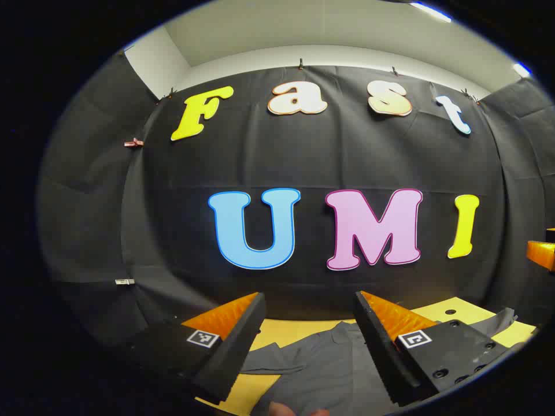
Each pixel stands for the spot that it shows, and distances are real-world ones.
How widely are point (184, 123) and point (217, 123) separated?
7.50 inches

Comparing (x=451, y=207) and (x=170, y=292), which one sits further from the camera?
(x=170, y=292)

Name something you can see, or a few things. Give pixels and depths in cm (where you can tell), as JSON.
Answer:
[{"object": "yellow table", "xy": [288, 330], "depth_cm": 58.6}, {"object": "little square black-and-white marker tag", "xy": [202, 338]}, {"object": "dark grey garment", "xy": [322, 370]}, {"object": "black booth wall", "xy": [311, 173], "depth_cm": 58.8}]

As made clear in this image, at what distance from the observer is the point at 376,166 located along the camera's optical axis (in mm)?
543

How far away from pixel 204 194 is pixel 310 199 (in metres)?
0.377

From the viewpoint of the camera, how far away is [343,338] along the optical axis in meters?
0.458

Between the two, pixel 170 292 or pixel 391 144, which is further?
pixel 170 292

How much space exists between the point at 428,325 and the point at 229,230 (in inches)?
24.17

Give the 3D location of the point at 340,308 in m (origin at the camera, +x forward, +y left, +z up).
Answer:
(0.567, -0.219, -0.431)

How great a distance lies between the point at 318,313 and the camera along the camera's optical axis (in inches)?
23.33

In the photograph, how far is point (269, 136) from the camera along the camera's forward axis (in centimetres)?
62.3

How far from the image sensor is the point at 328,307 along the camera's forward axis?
57.8 centimetres

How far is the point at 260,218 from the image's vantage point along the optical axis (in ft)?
1.981

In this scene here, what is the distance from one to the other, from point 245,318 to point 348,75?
0.963 metres

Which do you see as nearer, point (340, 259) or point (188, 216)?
point (340, 259)

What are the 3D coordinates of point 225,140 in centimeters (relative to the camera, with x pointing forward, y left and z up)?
(64.8, 20.6, 28.8)

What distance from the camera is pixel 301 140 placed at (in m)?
0.604

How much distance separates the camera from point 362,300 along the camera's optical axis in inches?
4.49
